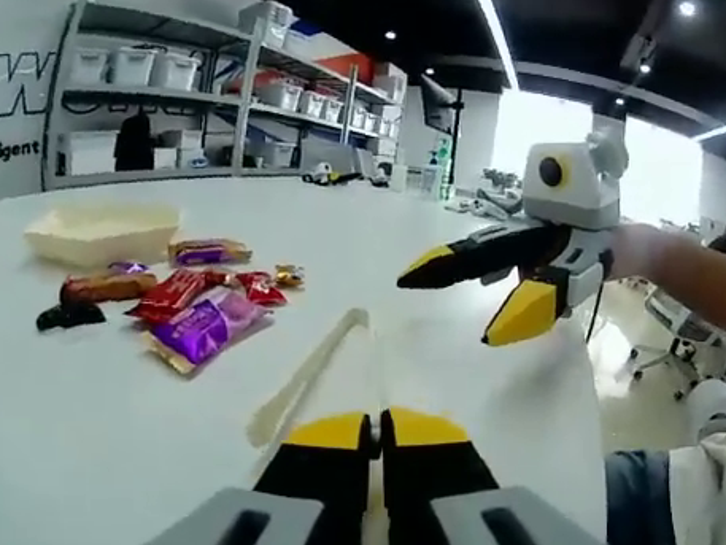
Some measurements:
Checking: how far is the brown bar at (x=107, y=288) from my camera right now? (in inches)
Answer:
about 7.8 inches
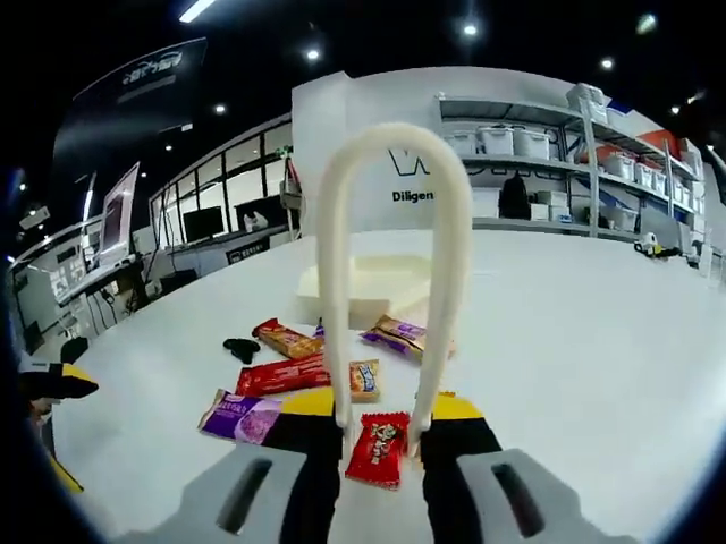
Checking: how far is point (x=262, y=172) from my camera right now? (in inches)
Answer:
about 124.3 inches
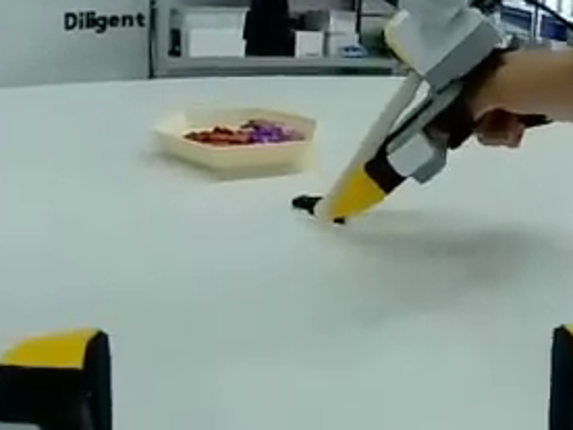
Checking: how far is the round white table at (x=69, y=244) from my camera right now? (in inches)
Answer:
about 12.3 inches
